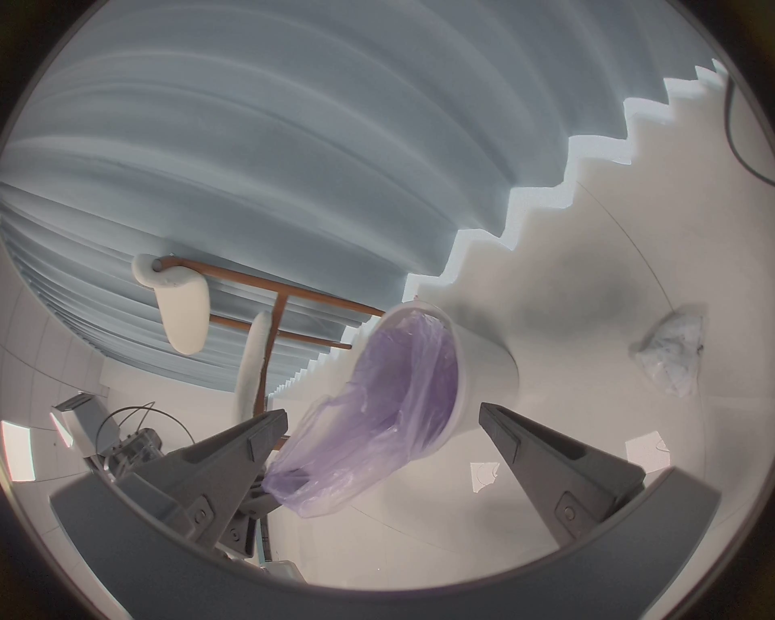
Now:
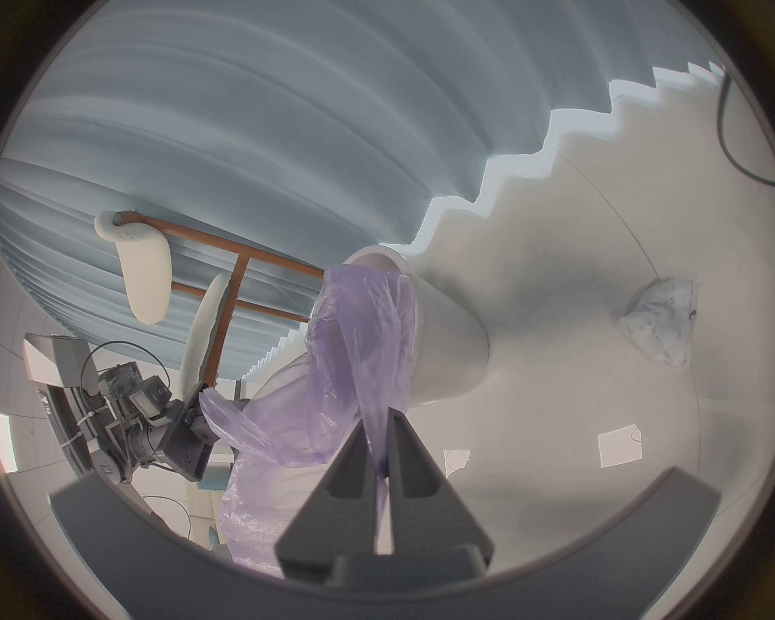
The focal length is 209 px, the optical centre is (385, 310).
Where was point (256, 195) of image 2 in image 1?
[291, 236]
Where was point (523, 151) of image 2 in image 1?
[545, 184]
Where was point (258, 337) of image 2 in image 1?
[289, 360]
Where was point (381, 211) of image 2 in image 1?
[412, 249]
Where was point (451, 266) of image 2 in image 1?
[480, 298]
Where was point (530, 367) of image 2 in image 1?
[556, 395]
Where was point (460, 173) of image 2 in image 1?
[485, 209]
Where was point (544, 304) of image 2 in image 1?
[569, 338]
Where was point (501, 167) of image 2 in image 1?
[524, 199]
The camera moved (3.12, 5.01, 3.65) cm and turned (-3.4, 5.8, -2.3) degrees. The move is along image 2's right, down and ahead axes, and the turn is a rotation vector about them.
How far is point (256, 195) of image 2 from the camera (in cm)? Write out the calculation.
Same point in image 1: (291, 236)
Lens distortion: too large to triangulate
Estimated depth ≈ 41.5 cm
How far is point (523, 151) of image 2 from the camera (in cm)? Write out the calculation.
Same point in image 1: (545, 184)
Lens distortion: too large to triangulate
Estimated depth ≈ 32.5 cm
